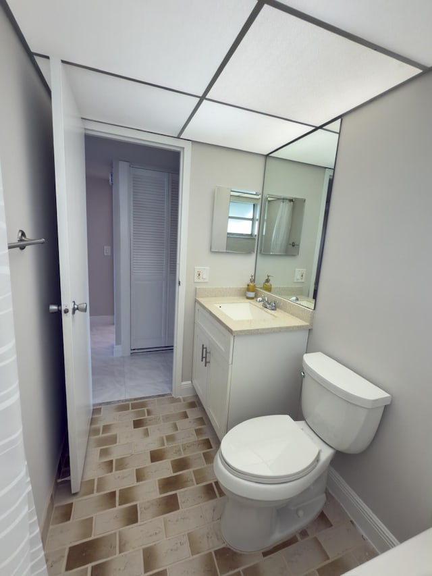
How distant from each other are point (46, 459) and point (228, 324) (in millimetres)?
1108

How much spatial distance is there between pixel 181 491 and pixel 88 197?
3.59 meters

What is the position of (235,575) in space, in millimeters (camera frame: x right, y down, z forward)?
(79, 1187, 1075)

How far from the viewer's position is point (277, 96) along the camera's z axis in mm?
1234

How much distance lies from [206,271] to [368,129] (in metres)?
1.33

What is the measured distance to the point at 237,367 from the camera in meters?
1.49

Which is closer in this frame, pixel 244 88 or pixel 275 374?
pixel 244 88

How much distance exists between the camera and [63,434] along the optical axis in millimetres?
1695

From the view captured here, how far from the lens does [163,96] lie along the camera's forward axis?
51.5 inches

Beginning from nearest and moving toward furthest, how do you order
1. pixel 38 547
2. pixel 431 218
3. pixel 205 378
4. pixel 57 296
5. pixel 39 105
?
pixel 38 547, pixel 431 218, pixel 39 105, pixel 57 296, pixel 205 378

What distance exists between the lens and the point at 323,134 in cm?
155

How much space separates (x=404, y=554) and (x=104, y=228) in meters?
4.05

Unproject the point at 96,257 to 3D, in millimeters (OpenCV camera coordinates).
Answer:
(-1742, -444, 3809)

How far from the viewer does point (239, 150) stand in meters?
2.02

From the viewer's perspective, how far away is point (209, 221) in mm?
2057

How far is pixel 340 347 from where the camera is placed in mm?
1416

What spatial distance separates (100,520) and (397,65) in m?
2.32

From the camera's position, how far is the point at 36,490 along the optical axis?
109 cm

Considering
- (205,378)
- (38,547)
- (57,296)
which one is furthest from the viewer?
(205,378)

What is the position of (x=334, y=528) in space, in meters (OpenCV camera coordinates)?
(0.58, 1.18, 1.28)

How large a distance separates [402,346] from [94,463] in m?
1.77

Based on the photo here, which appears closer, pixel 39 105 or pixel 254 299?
pixel 39 105
